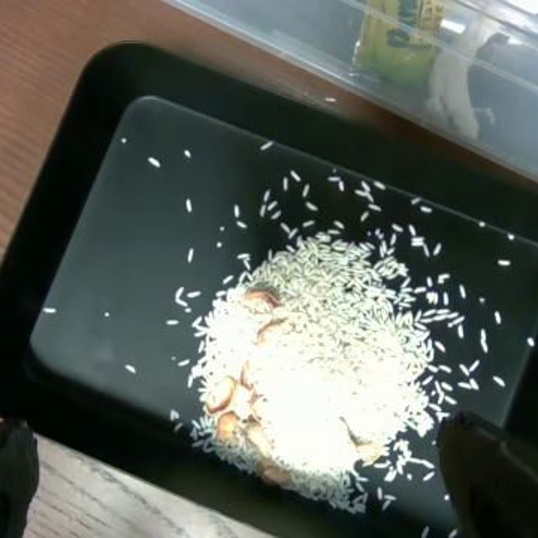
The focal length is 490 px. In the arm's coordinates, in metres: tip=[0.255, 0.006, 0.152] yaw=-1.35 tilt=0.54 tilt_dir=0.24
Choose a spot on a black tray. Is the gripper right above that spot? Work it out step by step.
Black tray: at (45, 359)
Where the gripper would land: (234, 359)
Gap right in the image ~ -0.102 m
Gap up in the image ~ -0.003 m
Image right, in the arm's axes = (cos(yaw), sin(yaw)) = (cos(-1.35), sin(-1.35)) = (0.219, -0.976)
Image up, in the arm's axes = (-sin(yaw), cos(yaw)) = (0.976, 0.219)
Move = gap right * image right + gap up * image up = -0.102 * (0.219, -0.976) + (-0.003) * (0.976, 0.219) = (-0.025, 0.099) m
Target = tip + move = (0.255, 0.006) + (-0.025, 0.099) = (0.230, 0.105) m
Distance to move = sqrt((-0.025)**2 + 0.099**2) = 0.102 m
Lined up (within 0.02 m)? 0.102 >= 0.02, so no
